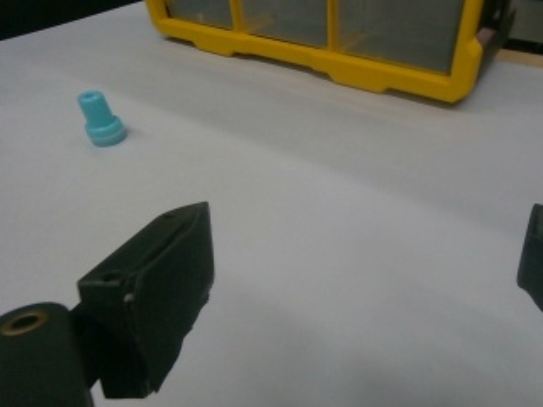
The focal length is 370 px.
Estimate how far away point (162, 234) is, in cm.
7.6
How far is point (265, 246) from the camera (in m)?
0.209
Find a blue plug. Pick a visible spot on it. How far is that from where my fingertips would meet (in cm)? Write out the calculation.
Where the fingertips would meet: at (357, 231), depth ≈ 11.2 cm
Blue plug: at (106, 129), depth ≈ 28.0 cm
Ahead = object depth - fingertip depth = 28.0 - 11.2 = 16.8 cm
Right of the fingertips ≈ -17.9 cm
Down from the fingertips ≈ -6.5 cm
Total distance = sqrt(ahead^2 + right^2 + down^2) = sqrt(16.8^2 + (-17.9)^2 + (-6.5)^2) = 25.4 cm
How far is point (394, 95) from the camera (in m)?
0.336
